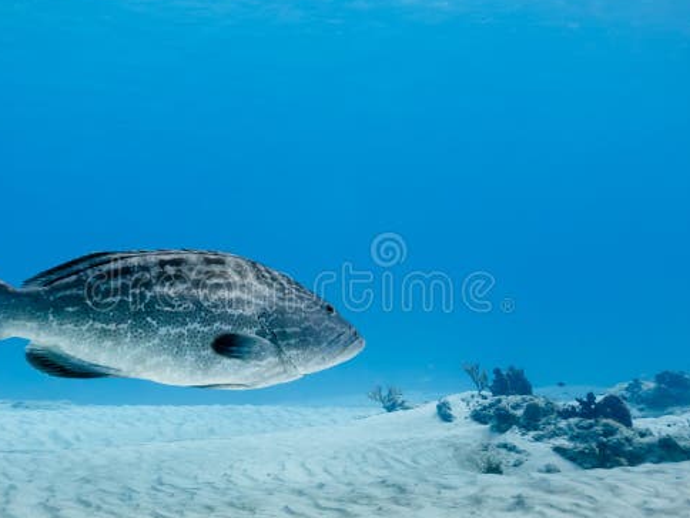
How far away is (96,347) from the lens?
1510 millimetres

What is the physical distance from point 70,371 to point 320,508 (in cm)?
623

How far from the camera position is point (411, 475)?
8.83m

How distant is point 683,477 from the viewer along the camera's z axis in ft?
27.1

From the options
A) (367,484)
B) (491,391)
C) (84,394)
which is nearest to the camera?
(367,484)

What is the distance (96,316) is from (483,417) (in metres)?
12.7

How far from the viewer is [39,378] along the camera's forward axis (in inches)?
1713

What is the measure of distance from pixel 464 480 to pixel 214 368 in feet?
25.5

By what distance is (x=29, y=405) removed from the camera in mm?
20394

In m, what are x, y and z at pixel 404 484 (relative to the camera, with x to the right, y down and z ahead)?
(0.81, 3.16, 8.25)

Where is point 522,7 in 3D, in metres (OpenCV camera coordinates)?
(13.60, -19.40, 47.30)

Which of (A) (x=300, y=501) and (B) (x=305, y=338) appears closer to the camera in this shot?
(B) (x=305, y=338)

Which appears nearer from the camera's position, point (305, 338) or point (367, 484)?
point (305, 338)

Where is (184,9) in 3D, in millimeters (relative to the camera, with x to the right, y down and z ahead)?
(-12193, -18770, 43931)

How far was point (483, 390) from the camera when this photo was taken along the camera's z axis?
2055 cm

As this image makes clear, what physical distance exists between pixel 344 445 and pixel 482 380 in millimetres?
8657

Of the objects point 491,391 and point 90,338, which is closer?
point 90,338

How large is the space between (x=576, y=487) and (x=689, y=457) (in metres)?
3.34

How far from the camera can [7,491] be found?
304 inches

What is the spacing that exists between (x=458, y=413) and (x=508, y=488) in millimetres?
7314

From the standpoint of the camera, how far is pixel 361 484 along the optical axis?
8.37 meters

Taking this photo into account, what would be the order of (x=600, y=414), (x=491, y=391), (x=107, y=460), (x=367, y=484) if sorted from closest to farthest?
1. (x=367, y=484)
2. (x=107, y=460)
3. (x=600, y=414)
4. (x=491, y=391)

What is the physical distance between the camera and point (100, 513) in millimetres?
6757
